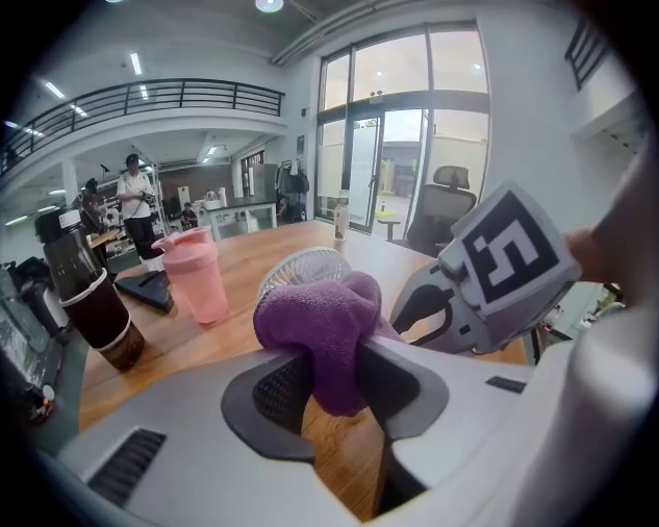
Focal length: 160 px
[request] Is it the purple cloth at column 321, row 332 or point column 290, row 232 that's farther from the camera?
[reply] point column 290, row 232
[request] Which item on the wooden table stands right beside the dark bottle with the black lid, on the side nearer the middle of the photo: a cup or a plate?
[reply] A pink cup with a lid stands to the right of the dark bottle.
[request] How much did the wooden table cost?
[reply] The photo can't show what the table cost, so I can't tell.
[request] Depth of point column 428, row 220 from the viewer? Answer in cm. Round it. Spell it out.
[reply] one hundred twenty-one centimetres
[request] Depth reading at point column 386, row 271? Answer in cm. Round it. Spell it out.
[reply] forty-six centimetres
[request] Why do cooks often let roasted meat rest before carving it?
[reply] Resting lets the meat hold on to more of its juices when it is cut.
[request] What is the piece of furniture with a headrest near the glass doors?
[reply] An office chair
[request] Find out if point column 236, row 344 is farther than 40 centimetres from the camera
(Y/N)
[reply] N
